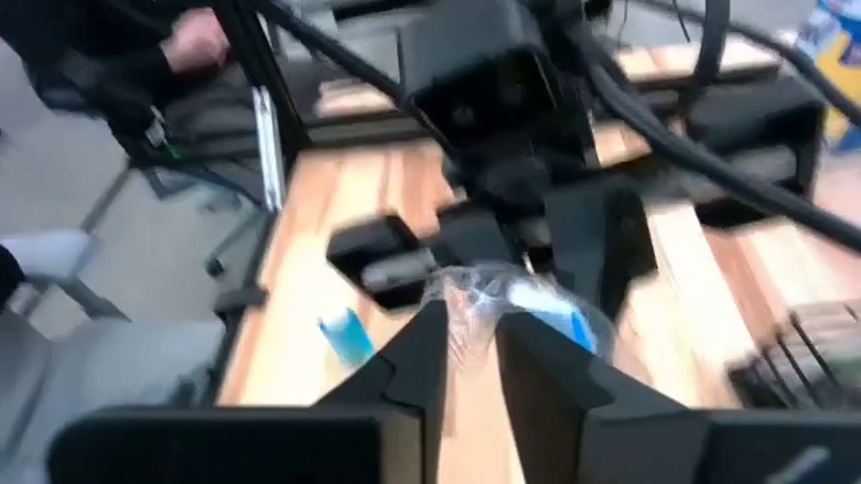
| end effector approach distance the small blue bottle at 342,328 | 23 centimeters |
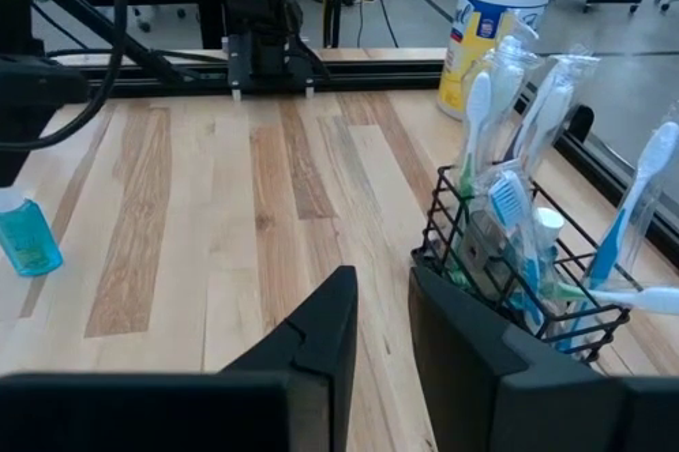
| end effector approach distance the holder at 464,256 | 20 centimeters |
